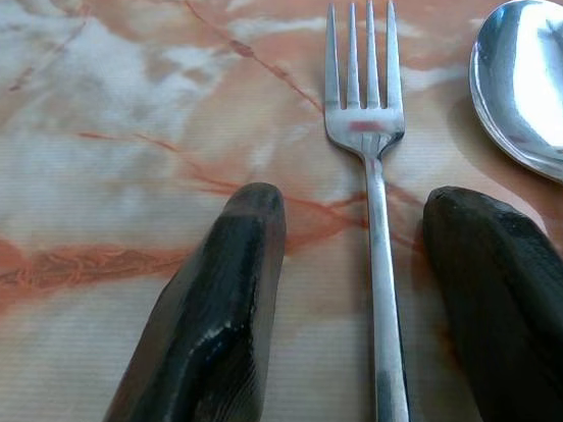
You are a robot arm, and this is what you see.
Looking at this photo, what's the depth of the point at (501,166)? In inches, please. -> approximately 4.2 inches
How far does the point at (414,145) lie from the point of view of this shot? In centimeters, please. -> approximately 11.3 centimeters
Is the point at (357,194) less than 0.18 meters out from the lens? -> yes
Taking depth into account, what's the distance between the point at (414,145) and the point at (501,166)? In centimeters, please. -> approximately 2.3 centimeters
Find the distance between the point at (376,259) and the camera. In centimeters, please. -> approximately 9.3 centimeters
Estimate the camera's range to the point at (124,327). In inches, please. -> approximately 3.6 inches
